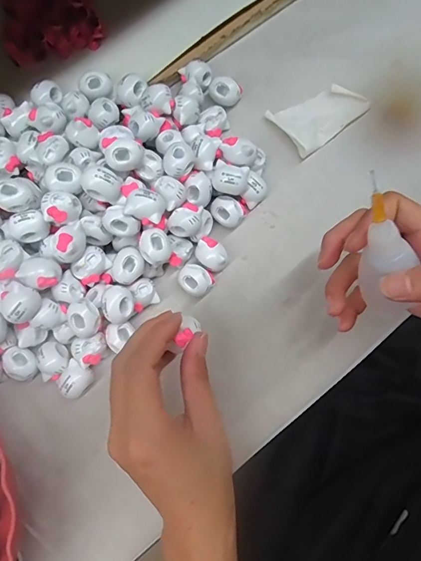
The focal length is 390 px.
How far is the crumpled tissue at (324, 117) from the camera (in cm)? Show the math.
Edges: (298, 154), (367, 99)
Actual size ≈ 7.2 cm
Size in pixels = sqrt((367 - 298)^2 + (154 - 99)^2) = 88 px
Distance = focal length * actual size / size in pixels = 390 * 7.2 / 88 = 31.9 cm
